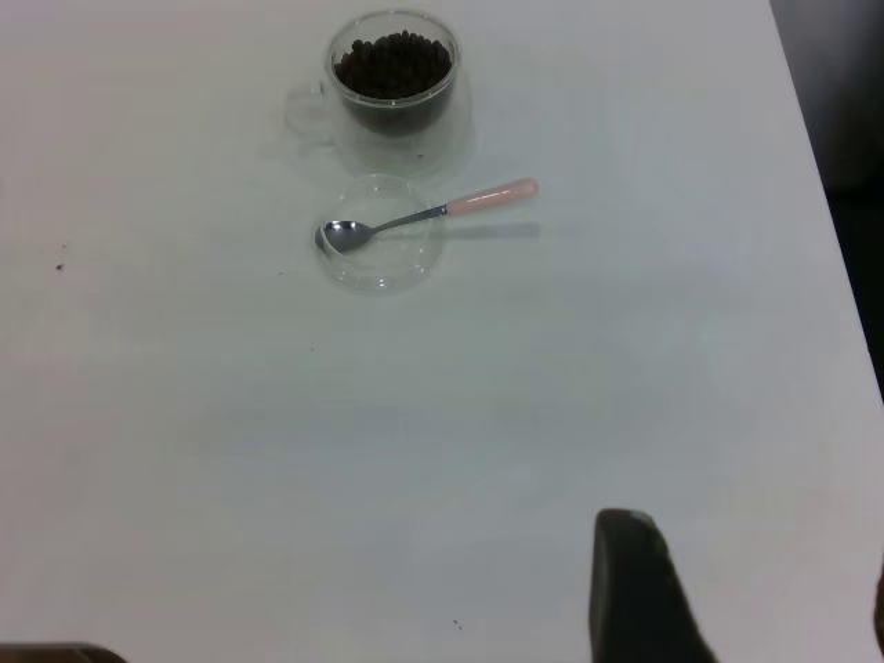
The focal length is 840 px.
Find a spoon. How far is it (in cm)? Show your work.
Location: (346, 235)
Opposite edges: (326, 239), (537, 193)
Size in pixels = √((537 - 326)² + (239 - 193)²) = 216 px
Actual size ≈ 14.4 cm
Depth = focal length × actual size / size in pixels = 840 × 14.4 / 216 = 56.0 cm
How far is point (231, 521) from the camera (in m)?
0.476
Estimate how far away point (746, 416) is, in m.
0.495
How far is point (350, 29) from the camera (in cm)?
55.3
